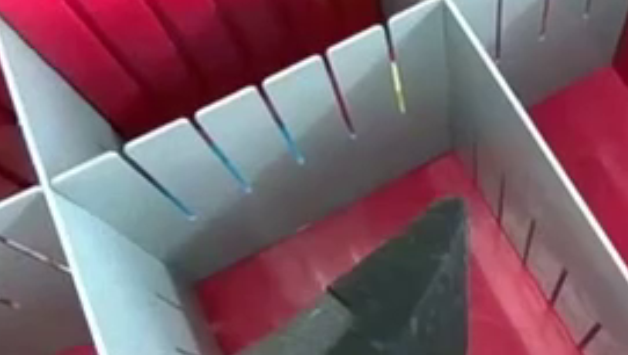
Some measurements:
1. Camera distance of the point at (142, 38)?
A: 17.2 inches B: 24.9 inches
A
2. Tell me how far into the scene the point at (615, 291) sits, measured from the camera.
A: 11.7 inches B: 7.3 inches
A
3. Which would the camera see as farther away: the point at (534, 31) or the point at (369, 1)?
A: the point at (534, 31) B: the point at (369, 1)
B
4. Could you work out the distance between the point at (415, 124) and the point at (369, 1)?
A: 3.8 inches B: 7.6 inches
A
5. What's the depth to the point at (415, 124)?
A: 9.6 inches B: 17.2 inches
B
